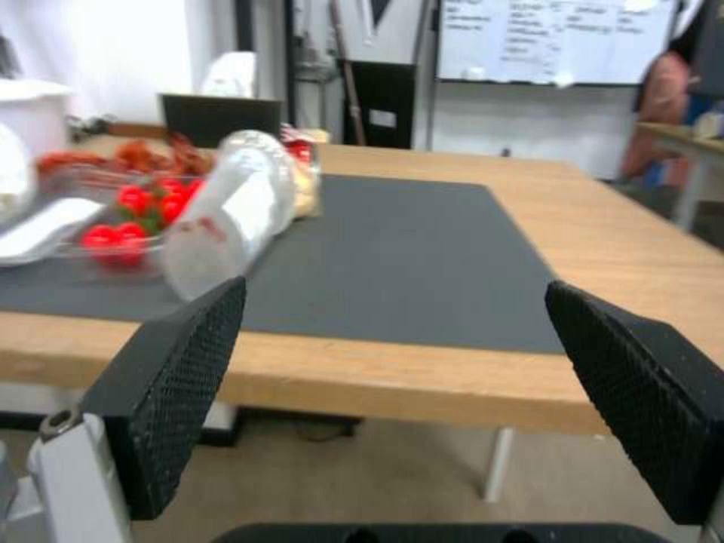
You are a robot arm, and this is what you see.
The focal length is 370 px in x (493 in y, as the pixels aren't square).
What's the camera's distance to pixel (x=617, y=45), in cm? 231.8cm
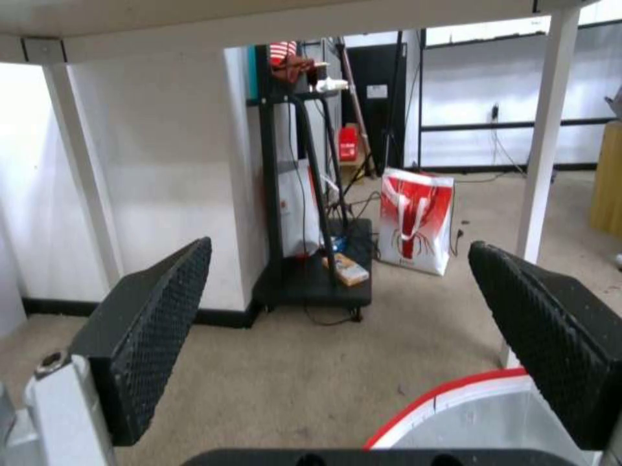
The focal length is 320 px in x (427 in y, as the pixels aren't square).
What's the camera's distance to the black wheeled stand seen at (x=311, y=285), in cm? 108.9cm
